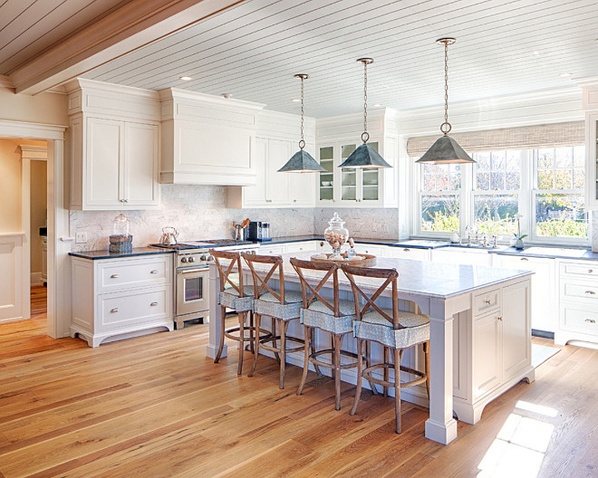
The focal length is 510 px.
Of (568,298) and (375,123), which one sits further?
(375,123)

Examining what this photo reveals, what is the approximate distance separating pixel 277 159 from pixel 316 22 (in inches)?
135

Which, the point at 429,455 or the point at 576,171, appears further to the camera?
the point at 576,171

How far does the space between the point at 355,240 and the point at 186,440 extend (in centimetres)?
427

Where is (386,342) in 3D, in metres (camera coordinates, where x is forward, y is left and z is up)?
(3.02, -0.52, -0.62)

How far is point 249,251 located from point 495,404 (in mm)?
3325

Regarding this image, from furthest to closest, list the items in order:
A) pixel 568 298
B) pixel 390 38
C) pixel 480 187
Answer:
1. pixel 480 187
2. pixel 568 298
3. pixel 390 38

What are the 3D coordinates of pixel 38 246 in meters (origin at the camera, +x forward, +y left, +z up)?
(8.33, 4.30, -0.13)

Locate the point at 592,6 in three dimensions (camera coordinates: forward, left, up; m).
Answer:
(3.06, -1.78, 1.41)

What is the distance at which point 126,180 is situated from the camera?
5254 mm

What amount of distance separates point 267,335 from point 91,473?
1831 mm

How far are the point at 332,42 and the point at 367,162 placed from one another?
3.03ft

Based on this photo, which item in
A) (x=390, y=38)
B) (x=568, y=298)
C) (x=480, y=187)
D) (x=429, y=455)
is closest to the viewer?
(x=429, y=455)

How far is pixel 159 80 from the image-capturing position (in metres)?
4.86

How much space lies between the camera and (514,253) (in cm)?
520

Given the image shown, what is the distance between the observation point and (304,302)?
11.6 feet

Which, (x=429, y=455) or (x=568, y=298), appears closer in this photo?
(x=429, y=455)

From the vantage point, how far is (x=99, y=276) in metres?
4.86

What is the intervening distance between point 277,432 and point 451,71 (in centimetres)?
340

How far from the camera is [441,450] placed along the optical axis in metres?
2.80

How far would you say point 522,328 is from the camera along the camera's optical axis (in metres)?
3.68

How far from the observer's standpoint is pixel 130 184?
5.29m

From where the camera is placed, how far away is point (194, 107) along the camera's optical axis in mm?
5496
